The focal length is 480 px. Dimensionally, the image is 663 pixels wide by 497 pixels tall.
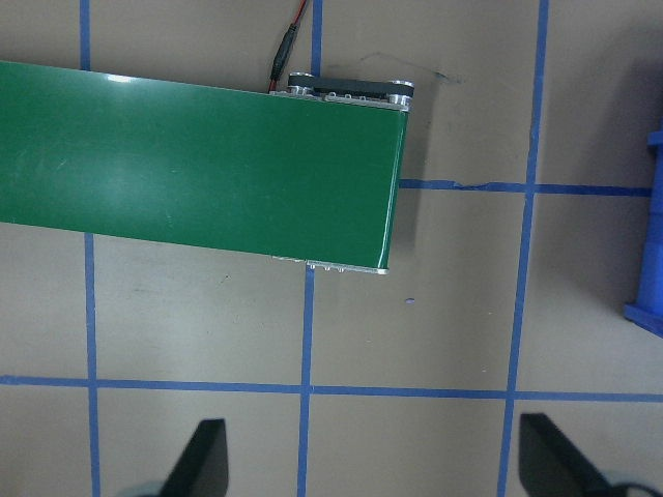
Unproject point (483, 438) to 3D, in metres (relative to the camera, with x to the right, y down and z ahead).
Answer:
(0.173, 0.230, 0.568)

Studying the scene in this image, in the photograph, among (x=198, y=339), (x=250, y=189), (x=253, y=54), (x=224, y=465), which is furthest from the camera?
(x=198, y=339)

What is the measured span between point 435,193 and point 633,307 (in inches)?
10.09

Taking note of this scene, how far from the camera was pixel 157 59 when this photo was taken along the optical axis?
505 mm

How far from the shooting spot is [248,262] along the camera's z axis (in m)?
0.536

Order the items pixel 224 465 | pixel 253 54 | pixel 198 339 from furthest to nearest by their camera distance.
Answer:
1. pixel 198 339
2. pixel 253 54
3. pixel 224 465

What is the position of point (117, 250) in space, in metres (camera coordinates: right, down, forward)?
(-0.244, 0.005, 0.531)

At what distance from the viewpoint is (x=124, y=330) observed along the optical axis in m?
0.544

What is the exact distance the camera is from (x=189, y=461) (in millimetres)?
119

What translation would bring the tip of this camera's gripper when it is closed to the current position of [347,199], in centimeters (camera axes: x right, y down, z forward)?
(-0.1, -10.4, 29.6)

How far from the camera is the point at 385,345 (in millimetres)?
551

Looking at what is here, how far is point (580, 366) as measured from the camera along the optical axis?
0.558 m

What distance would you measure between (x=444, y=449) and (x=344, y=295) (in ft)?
0.733

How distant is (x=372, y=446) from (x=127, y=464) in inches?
11.44

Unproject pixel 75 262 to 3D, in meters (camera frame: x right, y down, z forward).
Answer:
(-0.293, 0.019, 0.532)

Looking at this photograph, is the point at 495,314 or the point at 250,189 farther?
the point at 495,314

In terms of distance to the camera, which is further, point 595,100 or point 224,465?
point 595,100

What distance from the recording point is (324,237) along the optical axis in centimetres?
45.9

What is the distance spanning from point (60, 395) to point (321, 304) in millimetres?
321

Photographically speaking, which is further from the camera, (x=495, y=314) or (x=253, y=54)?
(x=495, y=314)

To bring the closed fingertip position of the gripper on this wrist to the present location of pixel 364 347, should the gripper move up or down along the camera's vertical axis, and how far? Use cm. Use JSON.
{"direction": "down", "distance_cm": 5.7}

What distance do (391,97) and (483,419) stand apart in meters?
0.384

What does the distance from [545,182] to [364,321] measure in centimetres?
25.4

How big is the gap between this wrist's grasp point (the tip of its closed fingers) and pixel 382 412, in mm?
427

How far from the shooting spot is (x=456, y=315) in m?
0.548

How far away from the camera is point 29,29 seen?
0.499 metres

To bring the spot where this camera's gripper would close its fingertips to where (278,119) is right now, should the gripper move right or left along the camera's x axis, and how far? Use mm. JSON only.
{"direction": "left", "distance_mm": 66}
